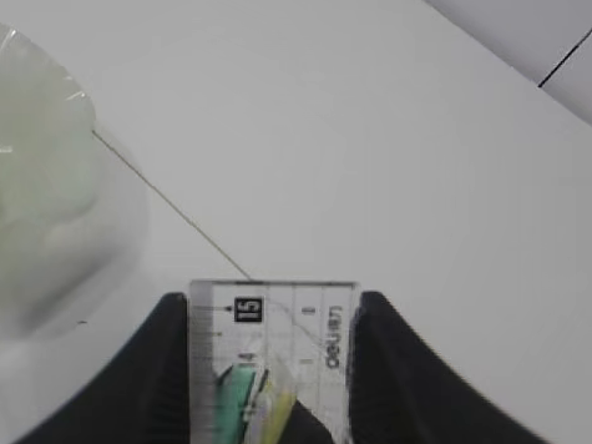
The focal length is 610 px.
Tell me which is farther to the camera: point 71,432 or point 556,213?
point 556,213

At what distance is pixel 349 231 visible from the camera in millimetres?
494

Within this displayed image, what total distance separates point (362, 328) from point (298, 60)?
0.556m

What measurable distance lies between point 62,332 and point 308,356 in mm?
258

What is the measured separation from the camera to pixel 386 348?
0.311ft

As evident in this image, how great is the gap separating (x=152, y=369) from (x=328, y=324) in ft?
0.151

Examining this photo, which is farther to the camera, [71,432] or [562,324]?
[562,324]

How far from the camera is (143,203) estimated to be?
42.6cm

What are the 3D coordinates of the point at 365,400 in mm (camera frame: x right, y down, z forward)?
(11, 29, 102)

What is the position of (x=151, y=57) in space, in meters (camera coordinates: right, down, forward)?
(-0.128, -0.145, 0.531)

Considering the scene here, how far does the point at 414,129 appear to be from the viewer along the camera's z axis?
630mm

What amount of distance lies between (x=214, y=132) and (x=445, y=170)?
0.238 m

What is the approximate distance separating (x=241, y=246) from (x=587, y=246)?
37.0cm

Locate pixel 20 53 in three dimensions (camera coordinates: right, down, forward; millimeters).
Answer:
(-184, -113, 399)

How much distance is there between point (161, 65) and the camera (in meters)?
0.530

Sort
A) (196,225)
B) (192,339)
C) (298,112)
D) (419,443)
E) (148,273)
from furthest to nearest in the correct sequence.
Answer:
(298,112) > (196,225) > (148,273) > (192,339) > (419,443)

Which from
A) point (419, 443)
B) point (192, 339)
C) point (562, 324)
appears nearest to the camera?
point (419, 443)

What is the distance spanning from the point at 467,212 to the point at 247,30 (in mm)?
287

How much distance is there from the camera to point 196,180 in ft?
1.509

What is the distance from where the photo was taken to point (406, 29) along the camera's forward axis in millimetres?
775

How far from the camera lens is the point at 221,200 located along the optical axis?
45.8cm

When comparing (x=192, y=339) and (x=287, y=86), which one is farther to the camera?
(x=287, y=86)

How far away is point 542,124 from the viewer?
0.753 meters
